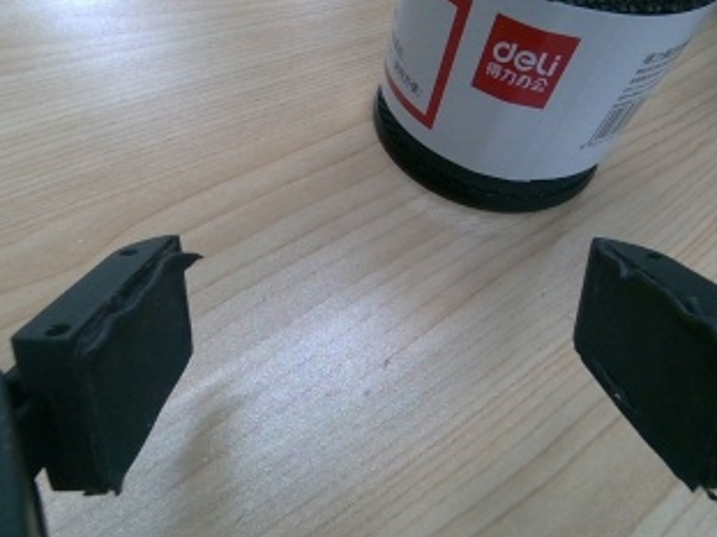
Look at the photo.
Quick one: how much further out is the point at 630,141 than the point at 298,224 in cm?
It's 3.7 cm deeper.
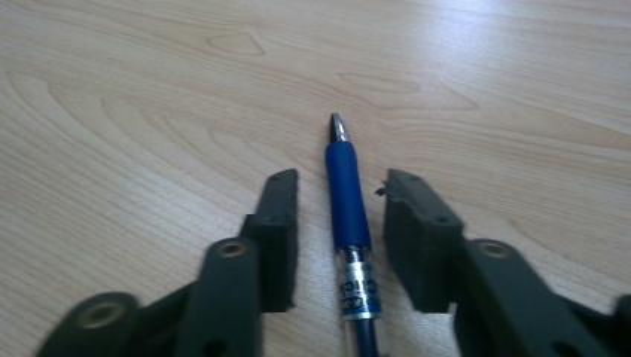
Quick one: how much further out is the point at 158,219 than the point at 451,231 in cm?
It's 4.6 cm deeper.
